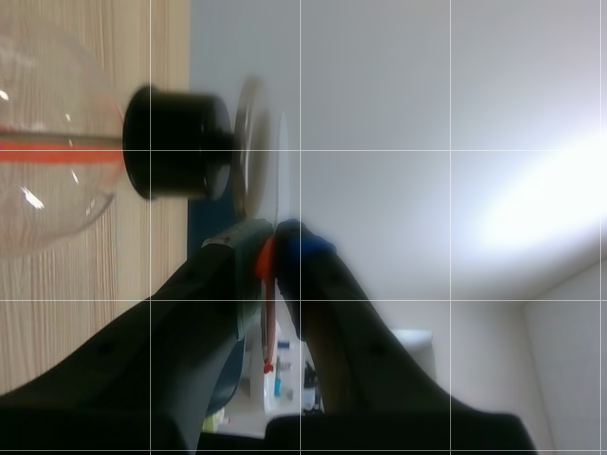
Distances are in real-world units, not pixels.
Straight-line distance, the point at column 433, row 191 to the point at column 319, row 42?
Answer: 0.85 meters
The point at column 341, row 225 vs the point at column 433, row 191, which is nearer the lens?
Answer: The point at column 433, row 191
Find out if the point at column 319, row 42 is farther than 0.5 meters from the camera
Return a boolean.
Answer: True
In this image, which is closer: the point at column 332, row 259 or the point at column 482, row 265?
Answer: The point at column 332, row 259
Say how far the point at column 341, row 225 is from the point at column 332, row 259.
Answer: 1.71 meters
